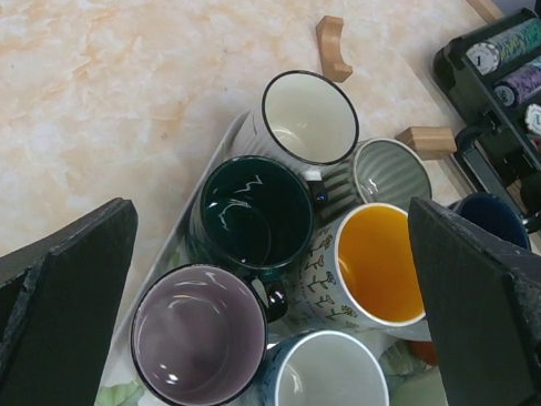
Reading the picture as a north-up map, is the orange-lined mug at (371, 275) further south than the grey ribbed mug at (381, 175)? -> Yes
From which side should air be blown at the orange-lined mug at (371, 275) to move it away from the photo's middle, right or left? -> Left
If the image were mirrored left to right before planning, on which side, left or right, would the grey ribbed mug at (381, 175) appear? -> Left
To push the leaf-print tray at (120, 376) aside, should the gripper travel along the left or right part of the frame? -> Left
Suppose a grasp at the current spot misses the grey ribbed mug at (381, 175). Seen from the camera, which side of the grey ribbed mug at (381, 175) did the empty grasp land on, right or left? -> Left
